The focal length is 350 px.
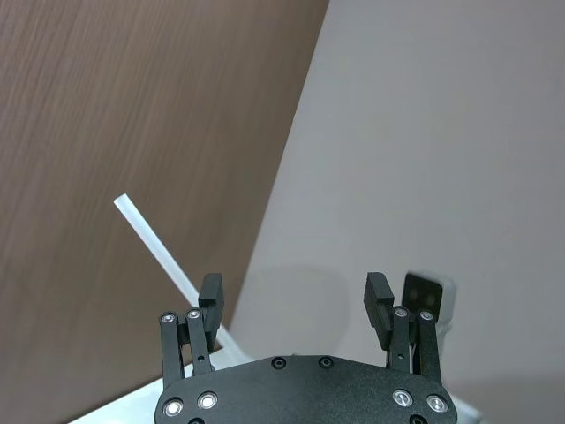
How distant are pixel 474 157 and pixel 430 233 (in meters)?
0.177

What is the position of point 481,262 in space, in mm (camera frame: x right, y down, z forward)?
(399, 97, 688)

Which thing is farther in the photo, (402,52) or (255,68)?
(402,52)

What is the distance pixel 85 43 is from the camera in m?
0.339

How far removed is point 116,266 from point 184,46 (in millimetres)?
307

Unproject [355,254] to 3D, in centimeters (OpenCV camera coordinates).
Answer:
(16.4, 9.1, 77.6)

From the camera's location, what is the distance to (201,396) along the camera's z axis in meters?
0.121

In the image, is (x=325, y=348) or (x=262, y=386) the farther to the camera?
(x=325, y=348)

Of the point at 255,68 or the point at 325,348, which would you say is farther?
the point at 325,348

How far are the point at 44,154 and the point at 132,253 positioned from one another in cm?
18.8

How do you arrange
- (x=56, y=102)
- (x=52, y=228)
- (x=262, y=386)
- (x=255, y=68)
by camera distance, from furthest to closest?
(x=255, y=68) > (x=52, y=228) > (x=56, y=102) > (x=262, y=386)

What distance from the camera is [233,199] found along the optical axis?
0.700 metres

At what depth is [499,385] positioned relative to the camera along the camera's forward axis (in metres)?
0.662

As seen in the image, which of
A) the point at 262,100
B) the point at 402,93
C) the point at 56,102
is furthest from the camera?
the point at 402,93

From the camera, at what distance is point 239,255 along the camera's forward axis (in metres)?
0.796

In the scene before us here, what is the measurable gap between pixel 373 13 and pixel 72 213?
30.30 inches

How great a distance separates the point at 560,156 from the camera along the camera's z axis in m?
0.643

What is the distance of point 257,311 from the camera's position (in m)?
0.837

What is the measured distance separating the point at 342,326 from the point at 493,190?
0.421 m

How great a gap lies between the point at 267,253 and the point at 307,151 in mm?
263

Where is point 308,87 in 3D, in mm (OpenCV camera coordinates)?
(66, -311, 849)

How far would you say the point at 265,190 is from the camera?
826mm

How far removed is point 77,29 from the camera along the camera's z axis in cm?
32.8
